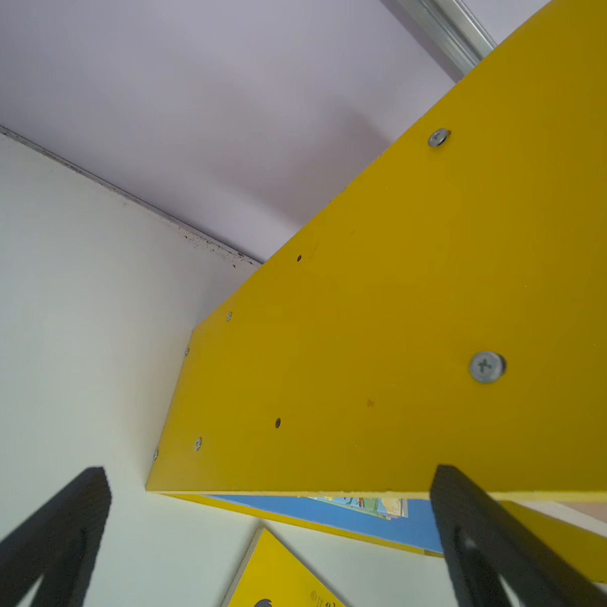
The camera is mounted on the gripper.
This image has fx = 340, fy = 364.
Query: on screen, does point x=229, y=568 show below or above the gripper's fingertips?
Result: In the photo, point x=229, y=568 is below the gripper's fingertips.
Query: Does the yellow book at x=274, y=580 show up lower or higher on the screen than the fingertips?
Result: The yellow book at x=274, y=580 is lower in the photo.
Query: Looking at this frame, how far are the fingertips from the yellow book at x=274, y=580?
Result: About 43.7 cm from the yellow book at x=274, y=580.
